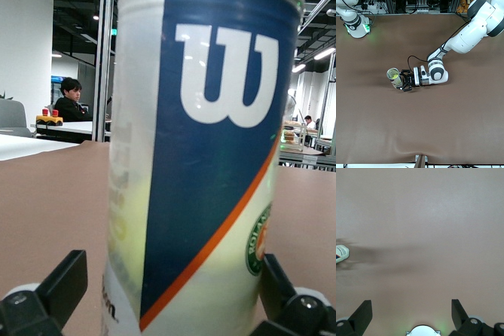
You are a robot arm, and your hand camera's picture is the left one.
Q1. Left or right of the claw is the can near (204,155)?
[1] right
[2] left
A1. [1]

